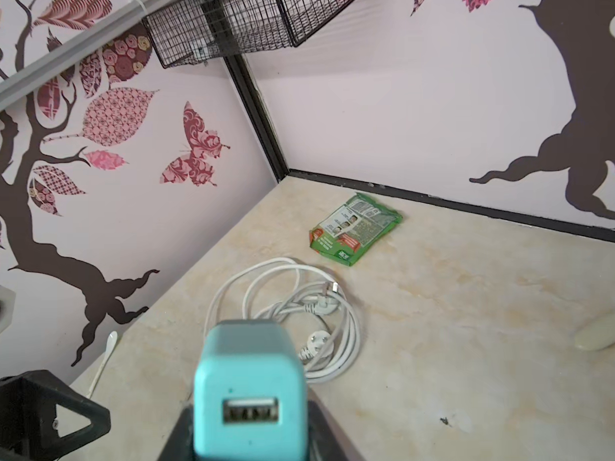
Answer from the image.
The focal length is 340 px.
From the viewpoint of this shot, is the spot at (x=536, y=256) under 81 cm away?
Yes.
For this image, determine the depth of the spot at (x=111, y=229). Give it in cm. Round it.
The spot at (x=111, y=229) sits 64 cm from the camera.
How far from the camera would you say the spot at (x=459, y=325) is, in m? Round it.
In this image, the depth of the spot at (x=459, y=325) is roughly 0.45 m.
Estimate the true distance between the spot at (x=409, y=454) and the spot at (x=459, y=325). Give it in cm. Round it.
As the crow flies, the spot at (x=409, y=454) to the spot at (x=459, y=325) is 16 cm.
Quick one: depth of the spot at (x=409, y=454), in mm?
The distance from the camera to the spot at (x=409, y=454) is 369 mm.
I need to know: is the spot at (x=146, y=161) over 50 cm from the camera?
Yes.
